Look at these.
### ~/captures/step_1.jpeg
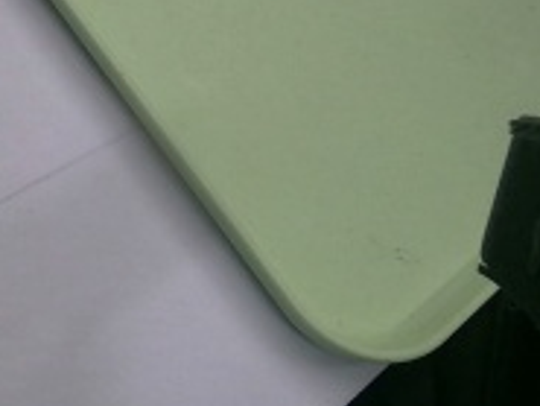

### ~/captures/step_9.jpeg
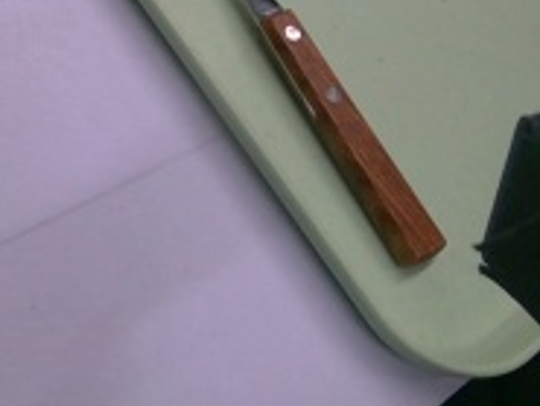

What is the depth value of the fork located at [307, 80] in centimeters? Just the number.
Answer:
22.5
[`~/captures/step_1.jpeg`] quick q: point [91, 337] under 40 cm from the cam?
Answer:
Yes.
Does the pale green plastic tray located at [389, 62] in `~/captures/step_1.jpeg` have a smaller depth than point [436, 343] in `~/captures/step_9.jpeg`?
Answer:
No.
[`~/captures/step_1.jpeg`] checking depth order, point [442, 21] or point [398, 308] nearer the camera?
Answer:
point [398, 308]
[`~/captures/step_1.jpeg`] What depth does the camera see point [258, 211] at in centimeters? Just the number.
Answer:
20.9
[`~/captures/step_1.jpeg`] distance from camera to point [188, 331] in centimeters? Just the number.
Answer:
18.5
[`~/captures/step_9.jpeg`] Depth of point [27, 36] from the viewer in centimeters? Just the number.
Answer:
20.4
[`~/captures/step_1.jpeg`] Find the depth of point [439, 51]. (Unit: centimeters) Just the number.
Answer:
27.8
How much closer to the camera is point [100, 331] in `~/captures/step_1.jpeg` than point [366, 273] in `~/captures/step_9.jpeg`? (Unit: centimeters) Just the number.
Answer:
4.0
